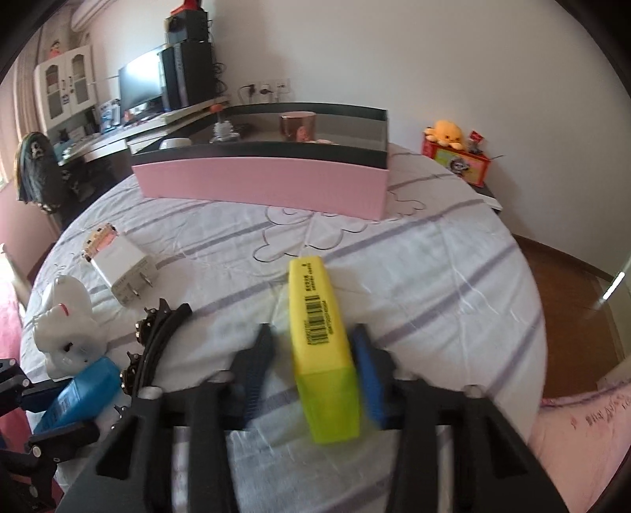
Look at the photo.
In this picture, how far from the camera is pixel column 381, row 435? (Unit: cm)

Looks like 8.4 cm.

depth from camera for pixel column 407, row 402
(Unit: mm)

Pixel column 407, row 402 sits about 64 mm away.

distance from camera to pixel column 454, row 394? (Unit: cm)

Depth: 6.4 cm.

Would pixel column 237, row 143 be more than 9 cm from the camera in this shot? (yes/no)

yes

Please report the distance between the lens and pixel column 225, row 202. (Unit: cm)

That's 21.6 cm.

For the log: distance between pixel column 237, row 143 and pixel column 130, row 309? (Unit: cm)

I get 15.2 cm.

